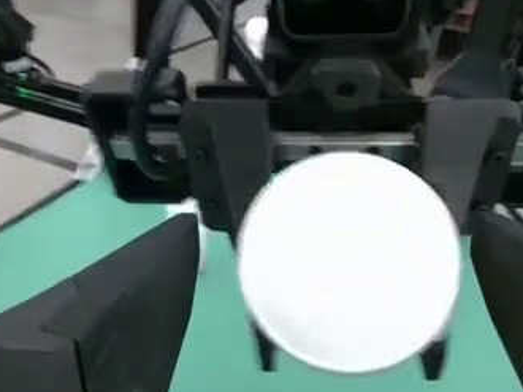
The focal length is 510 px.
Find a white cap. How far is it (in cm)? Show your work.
Pixel: (349, 264)
Edge pixels: (238, 256), (461, 270)
Span in the image = √((461 - 238)² + (270 - 256)²) = 223 px
Physical span ≈ 4.2 cm
Distance from the camera = focal length × physical span / span in the image = 510 × 4.2 / 223 = 9.6 cm
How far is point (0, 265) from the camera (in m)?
0.40
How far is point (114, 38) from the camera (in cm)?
353.3
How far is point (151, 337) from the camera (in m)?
0.08
